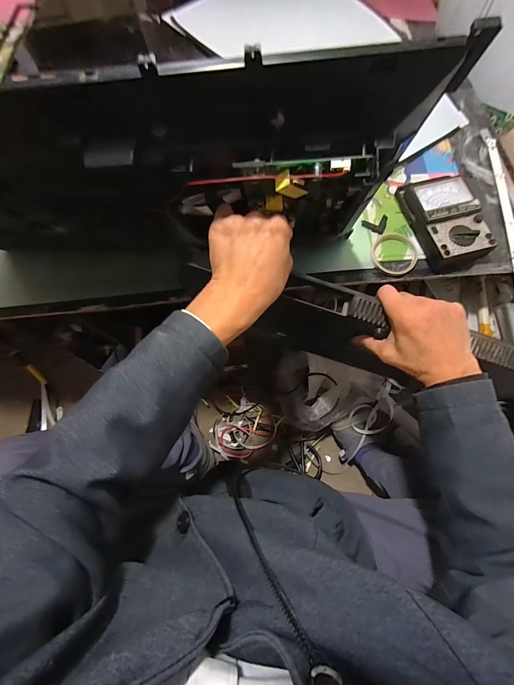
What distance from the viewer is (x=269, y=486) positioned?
444 millimetres

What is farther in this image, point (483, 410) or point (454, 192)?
point (454, 192)

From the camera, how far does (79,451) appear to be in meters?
0.243

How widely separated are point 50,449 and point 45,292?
0.492 meters

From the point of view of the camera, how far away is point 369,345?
0.408m

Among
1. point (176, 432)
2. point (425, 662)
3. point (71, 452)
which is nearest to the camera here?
point (425, 662)

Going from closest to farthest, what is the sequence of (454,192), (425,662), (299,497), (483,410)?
(425,662) → (483,410) → (299,497) → (454,192)

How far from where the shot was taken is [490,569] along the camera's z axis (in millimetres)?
288

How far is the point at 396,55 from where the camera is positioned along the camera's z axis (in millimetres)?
208

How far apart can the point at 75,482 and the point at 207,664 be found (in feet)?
0.481

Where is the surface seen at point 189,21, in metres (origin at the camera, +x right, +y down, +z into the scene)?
(-0.162, -0.771, 0.732)

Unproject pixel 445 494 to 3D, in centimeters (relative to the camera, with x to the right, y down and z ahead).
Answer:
(20.8, 16.8, 33.7)

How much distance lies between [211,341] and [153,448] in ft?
0.359

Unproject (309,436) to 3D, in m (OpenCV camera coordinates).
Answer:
(0.131, 0.234, 0.763)

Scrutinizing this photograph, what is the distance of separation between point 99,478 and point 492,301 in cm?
84.4

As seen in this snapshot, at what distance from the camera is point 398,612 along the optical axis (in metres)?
0.198

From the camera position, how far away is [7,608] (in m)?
0.180

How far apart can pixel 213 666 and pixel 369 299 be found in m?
0.354

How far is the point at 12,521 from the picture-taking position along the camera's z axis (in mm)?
223

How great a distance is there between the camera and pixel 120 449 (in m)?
0.256

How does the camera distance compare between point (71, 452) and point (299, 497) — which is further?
point (299, 497)

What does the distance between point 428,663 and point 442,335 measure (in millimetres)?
280

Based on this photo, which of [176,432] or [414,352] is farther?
[414,352]
